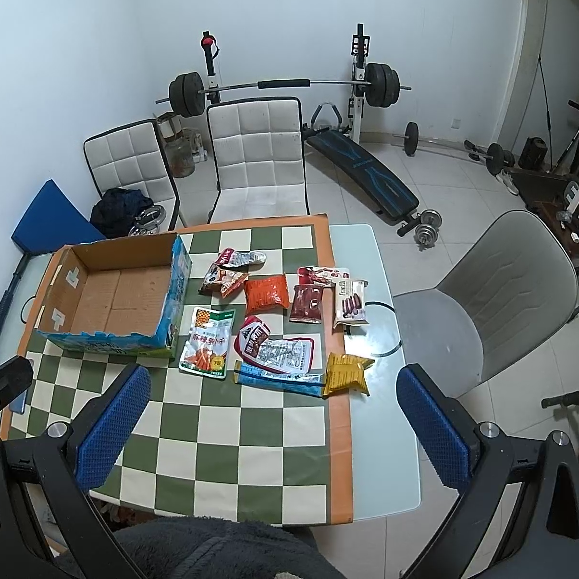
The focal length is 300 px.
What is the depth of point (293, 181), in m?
1.298
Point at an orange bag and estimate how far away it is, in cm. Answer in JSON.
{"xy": [265, 293], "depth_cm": 63.5}
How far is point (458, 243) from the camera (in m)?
1.603
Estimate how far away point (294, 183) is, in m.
1.302
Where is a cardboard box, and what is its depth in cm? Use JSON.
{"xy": [113, 295], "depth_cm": 69.0}
